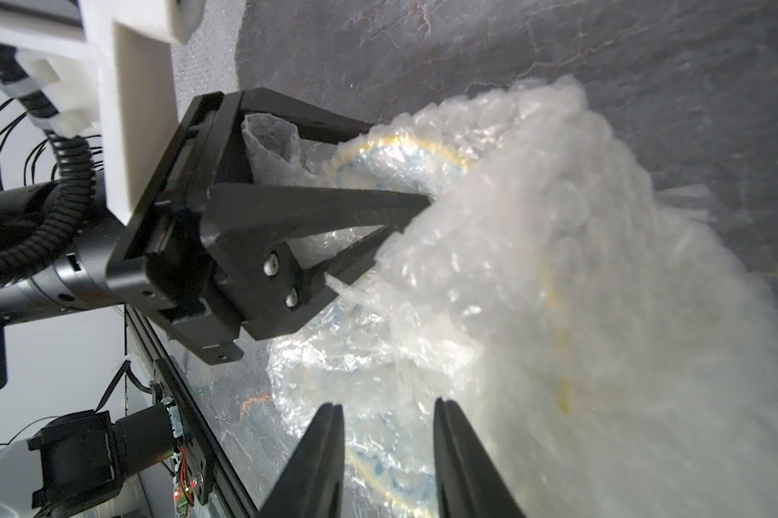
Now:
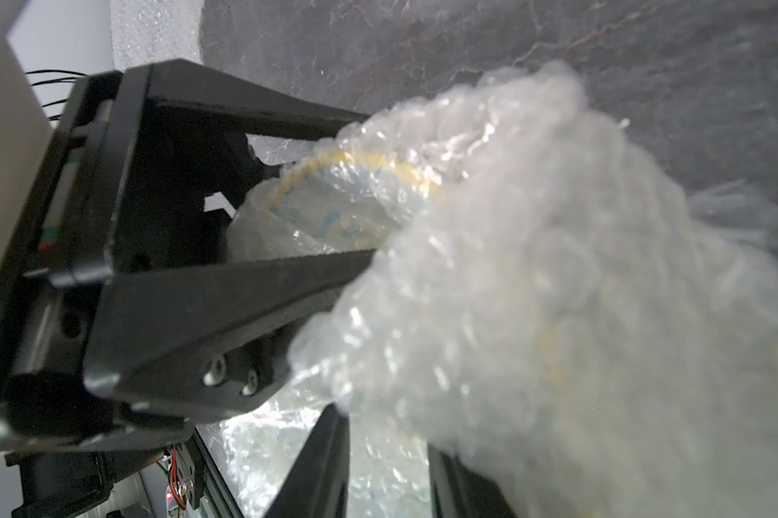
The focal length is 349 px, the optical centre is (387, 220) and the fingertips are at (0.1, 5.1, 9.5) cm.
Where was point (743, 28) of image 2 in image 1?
[685, 53]
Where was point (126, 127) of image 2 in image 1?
[224, 126]
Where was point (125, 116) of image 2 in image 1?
[224, 120]
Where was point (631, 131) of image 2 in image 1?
[612, 126]
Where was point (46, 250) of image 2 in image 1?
[169, 191]
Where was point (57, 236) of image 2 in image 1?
[176, 184]
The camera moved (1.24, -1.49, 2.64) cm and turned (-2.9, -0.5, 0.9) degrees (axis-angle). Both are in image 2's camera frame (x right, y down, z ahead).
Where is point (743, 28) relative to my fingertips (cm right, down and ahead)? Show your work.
Match in image 1: (685, 53)
Lens distortion: small
Without the rotation = (685, 53) rotated by (2.9, 0.5, -0.9) degrees = (695, 24)
Disparity in x = 695 − 743 = -48 px
Pixels from centre = 695 − 387 = 308 px
Depth = (focal length × move right − pixels from centre × move ahead) ÷ disparity = (349 × 1.24 − 308 × 2.64) ÷ (-48) = (432.76 − 813.12) ÷ (-48) = -380.36 ÷ (-48) = 7.9 cm
Right of the camera ≈ 8.1 cm
Down from the camera ≈ -4.1 cm
Offset = (right, down, depth) − fingertips = (8.1, -4.1, 7.9) − (0.1, 5.1, 9.5) = (8.0, -9.2, -1.6) cm
Between the fingers? no
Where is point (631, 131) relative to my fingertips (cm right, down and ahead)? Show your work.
Match in image 1: (612, 126)
Lens distortion: small, but non-square pixels can throw off triangulation
Depth by eye ≈ 9.4 cm
Right of the camera ≈ 6.6 cm
Down from the camera ≈ -2.2 cm
Offset = (right, down, depth) − fingertips = (6.6, -2.2, 9.4) − (0.1, 5.1, 9.5) = (6.5, -7.3, -0.1) cm
Between the fingers? no
